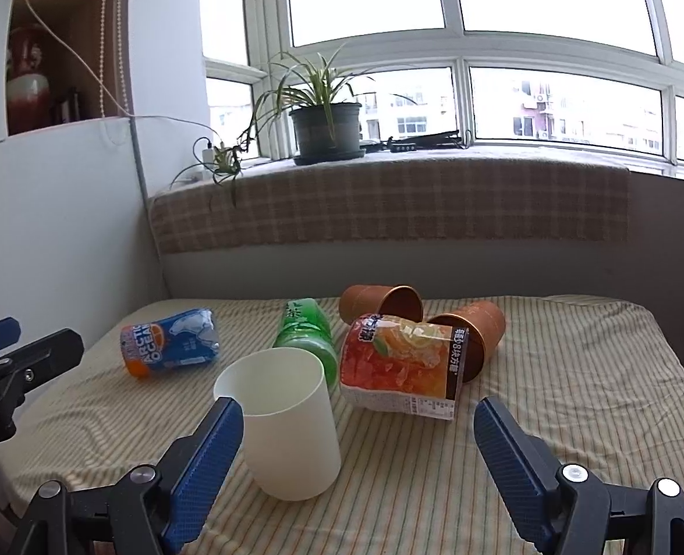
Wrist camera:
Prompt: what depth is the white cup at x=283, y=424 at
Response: roughly 19.1 cm

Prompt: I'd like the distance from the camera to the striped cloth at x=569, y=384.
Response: roughly 28.4 cm

